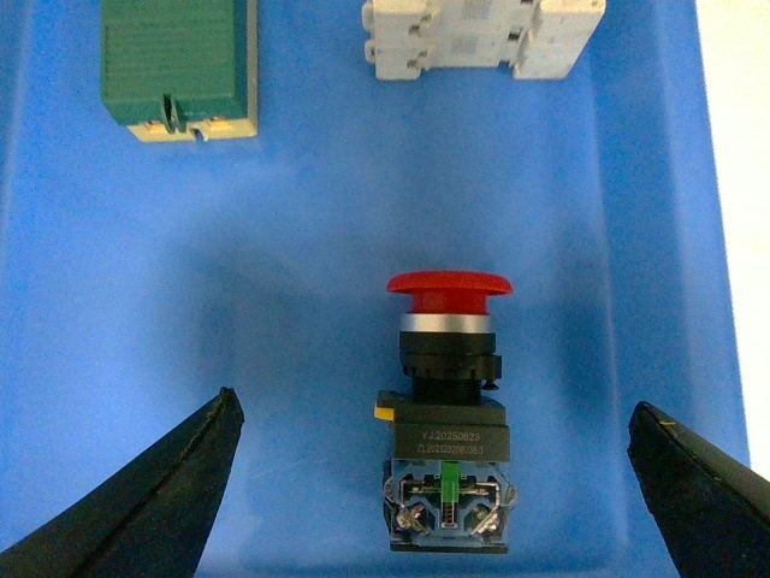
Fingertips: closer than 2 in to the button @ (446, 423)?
Yes

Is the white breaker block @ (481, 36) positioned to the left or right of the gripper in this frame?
right

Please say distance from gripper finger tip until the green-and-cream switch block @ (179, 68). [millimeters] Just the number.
130

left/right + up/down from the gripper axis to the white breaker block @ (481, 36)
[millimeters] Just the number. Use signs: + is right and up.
24, 65

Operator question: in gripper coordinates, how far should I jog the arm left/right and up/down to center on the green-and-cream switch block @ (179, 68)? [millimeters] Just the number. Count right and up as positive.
-74, 56

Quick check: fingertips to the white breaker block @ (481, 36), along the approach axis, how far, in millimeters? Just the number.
107

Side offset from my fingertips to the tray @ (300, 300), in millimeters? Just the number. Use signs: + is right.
-39

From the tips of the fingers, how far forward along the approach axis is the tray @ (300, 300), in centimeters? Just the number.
6.9

